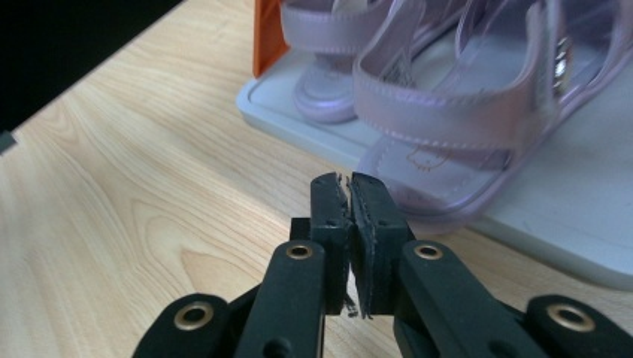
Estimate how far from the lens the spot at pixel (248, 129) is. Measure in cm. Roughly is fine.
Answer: 23cm
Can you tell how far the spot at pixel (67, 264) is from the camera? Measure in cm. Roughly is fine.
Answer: 21cm
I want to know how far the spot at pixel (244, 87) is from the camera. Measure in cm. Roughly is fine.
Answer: 24cm
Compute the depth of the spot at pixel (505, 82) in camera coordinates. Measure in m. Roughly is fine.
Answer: 0.16m
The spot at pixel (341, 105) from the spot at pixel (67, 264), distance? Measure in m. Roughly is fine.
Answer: 0.20m
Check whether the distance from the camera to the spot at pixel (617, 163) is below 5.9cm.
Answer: no
